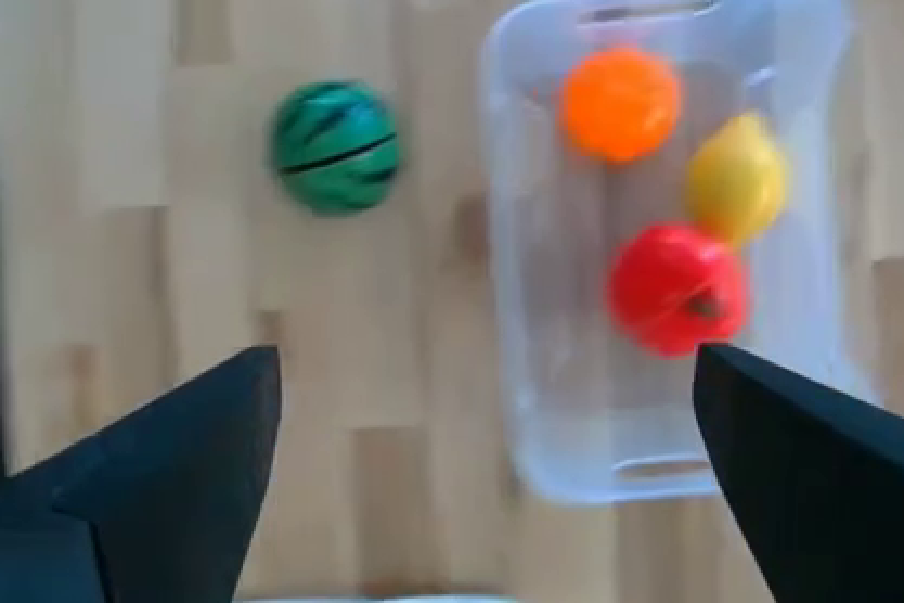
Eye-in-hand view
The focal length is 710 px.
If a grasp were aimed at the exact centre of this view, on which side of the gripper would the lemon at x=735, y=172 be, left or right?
right
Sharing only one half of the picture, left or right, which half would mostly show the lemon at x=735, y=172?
right
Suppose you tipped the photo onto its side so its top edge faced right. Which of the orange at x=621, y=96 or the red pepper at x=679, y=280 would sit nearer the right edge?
the orange
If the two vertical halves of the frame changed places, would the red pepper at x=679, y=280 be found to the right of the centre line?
no
